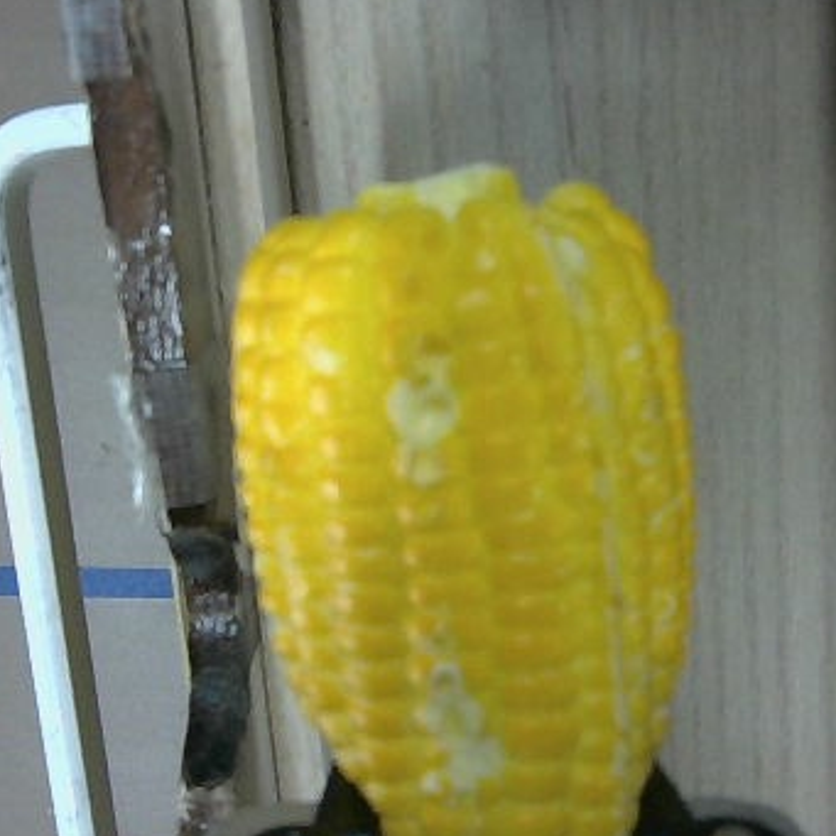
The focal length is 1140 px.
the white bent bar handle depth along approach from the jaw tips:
4.5 cm.
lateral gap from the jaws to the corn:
0.5 cm left.
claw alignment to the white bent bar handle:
7.9 cm left and 8.5 cm up.
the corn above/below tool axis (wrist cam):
5.2 cm up.
